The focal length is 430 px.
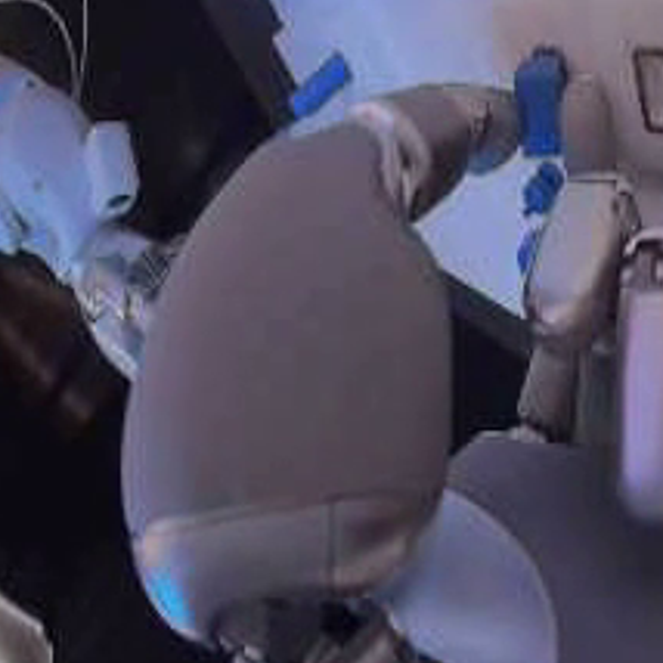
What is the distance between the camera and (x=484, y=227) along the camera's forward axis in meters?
0.246

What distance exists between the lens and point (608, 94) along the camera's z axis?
91 millimetres

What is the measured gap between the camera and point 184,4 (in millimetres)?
553

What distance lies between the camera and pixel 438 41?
150 millimetres

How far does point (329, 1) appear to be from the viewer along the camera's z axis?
0.690 feet

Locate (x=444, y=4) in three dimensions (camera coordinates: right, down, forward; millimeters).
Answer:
(37, -98, 132)

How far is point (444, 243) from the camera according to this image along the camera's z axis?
1.075ft

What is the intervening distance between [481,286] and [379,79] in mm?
174

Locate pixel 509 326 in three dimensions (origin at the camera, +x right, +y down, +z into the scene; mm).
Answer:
(160, 0, 361)

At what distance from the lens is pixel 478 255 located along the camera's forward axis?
0.286 meters

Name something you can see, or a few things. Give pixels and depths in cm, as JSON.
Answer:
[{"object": "small blue peg", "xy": [540, 100], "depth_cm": 10.4}]

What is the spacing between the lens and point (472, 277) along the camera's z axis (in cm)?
32.8
